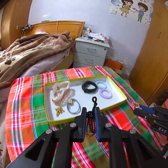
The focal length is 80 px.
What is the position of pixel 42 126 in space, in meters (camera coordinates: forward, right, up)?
(0.181, -0.121, -0.116)

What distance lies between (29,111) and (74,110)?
153 mm

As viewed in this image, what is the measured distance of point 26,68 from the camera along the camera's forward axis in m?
0.41

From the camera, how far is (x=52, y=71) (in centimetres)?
64.8

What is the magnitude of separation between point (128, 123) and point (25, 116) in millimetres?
346

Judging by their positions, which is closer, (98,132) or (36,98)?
(98,132)

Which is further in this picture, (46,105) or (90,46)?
(90,46)

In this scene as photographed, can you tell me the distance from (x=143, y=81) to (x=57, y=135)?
116.2cm

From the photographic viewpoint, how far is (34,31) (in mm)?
1167

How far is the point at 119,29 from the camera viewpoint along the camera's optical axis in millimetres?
987

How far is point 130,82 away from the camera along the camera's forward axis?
4.255 feet

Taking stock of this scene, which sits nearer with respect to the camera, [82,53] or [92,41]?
[92,41]

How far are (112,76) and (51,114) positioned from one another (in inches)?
14.40

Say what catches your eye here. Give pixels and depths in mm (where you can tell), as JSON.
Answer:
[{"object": "black band", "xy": [89, 87]}, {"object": "pale blue coil tie", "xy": [101, 84]}, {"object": "lilac coil tie", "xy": [106, 93]}, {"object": "shallow white tray", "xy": [117, 87], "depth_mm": 313}, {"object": "dark red beaded bracelet", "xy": [90, 124]}]

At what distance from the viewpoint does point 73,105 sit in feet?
0.82

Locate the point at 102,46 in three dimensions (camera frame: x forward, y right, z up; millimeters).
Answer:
(823, 208, 429)

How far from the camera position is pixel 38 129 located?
16.9 cm

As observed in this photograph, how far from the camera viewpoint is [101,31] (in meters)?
1.09
